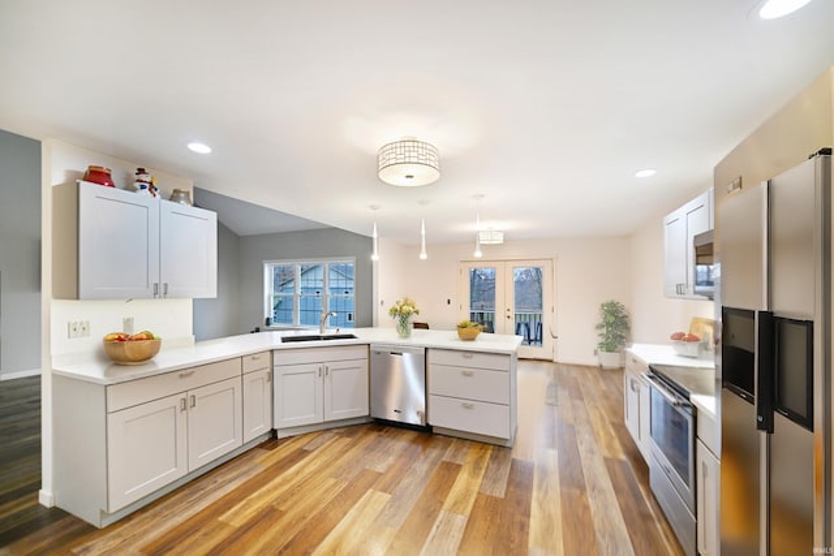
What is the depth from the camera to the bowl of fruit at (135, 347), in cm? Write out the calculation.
Edge pixels: (103, 349), (161, 345)
True size parallel to the image plane ≈ 38.3 cm
Size in pixels = √((161 − 103)² + (349 − 345)²) = 58 px
Focal length ≈ 320 px
Depth = focal length × true size ÷ size in pixels = 320 × 38.3 ÷ 58 = 211.3 cm
